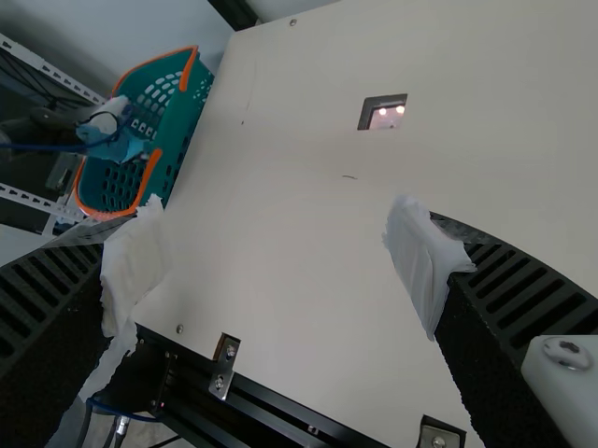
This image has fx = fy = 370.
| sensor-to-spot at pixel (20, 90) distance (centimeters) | 111 |
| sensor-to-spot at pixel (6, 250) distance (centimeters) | 104 |
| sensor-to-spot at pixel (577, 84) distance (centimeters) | 37 |
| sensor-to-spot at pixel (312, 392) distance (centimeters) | 42 |
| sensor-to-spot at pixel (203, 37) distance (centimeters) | 85 |
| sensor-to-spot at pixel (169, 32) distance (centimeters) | 88 |
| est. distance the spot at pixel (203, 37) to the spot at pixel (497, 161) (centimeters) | 74 |
